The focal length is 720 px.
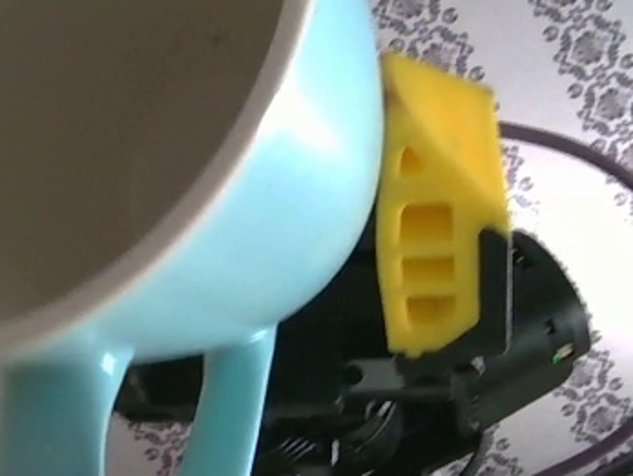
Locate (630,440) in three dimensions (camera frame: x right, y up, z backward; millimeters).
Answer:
(337, -220, -800)

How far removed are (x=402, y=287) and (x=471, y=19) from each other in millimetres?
579

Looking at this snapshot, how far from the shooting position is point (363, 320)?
0.20 metres

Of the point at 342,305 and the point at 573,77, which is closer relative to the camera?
the point at 342,305

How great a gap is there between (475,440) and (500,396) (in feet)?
0.09

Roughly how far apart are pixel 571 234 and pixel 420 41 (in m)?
0.24

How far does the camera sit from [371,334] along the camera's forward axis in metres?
0.20

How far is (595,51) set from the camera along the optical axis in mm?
725

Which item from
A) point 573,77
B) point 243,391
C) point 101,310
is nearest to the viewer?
point 101,310

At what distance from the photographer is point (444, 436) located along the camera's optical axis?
30.5cm

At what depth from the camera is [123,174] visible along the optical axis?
125 millimetres

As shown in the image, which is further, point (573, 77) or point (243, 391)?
point (573, 77)

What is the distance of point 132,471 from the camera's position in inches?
27.81

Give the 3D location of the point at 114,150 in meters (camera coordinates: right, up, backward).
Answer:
(-0.036, 0.015, -0.125)

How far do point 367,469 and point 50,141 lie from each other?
0.22m

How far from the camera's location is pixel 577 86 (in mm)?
727

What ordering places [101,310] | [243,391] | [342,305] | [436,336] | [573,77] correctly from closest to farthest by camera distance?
[101,310]
[243,391]
[436,336]
[342,305]
[573,77]

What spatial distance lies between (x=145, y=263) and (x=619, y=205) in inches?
29.86

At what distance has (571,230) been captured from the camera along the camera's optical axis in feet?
2.45

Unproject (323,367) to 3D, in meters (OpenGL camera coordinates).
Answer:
(0.002, -0.036, -0.197)

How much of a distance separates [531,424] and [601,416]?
7.7 cm

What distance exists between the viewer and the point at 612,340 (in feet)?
2.54
